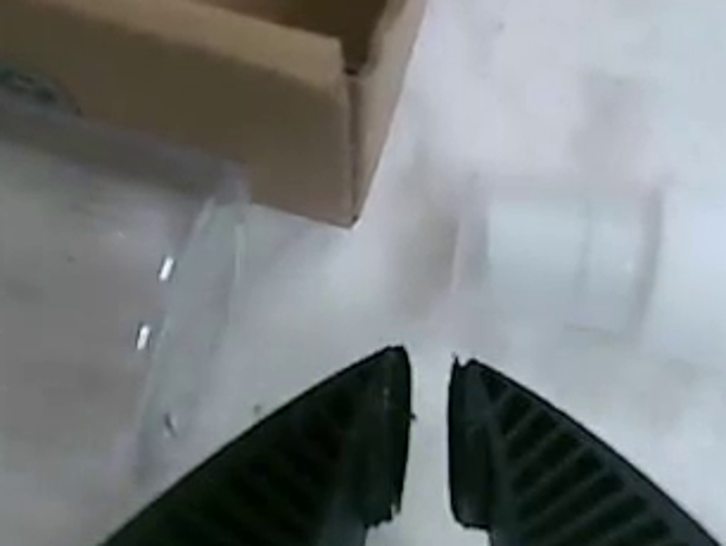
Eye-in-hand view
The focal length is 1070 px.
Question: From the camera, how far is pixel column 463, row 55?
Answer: About 167 millimeters.

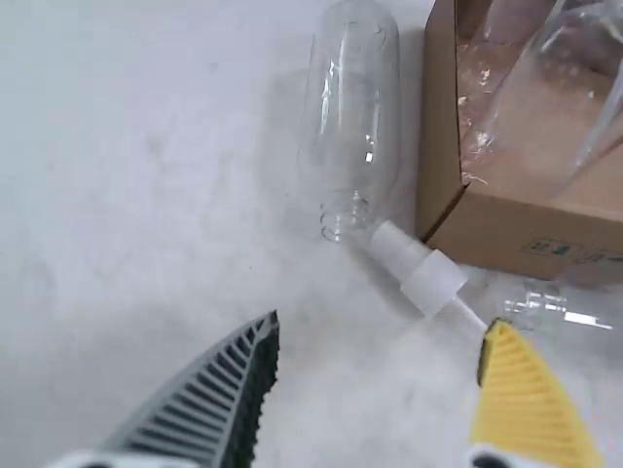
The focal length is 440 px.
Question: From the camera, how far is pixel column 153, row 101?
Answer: About 215 millimeters.

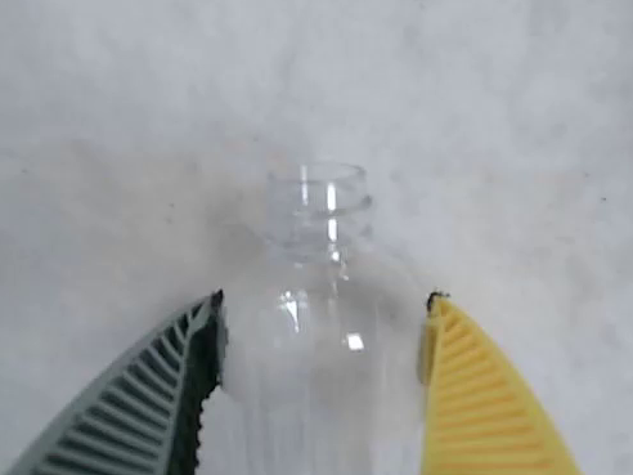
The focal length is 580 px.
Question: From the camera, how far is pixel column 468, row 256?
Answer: About 135 millimeters.

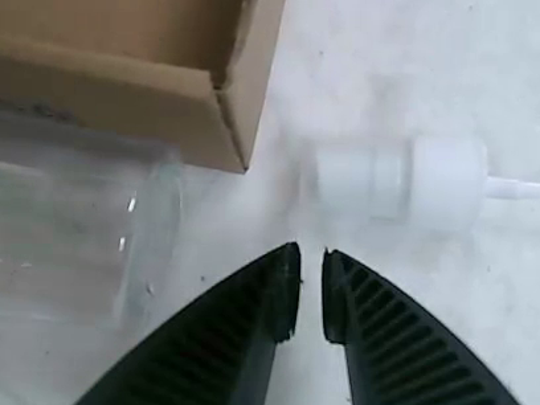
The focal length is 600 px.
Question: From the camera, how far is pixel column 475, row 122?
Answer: About 159 millimeters.

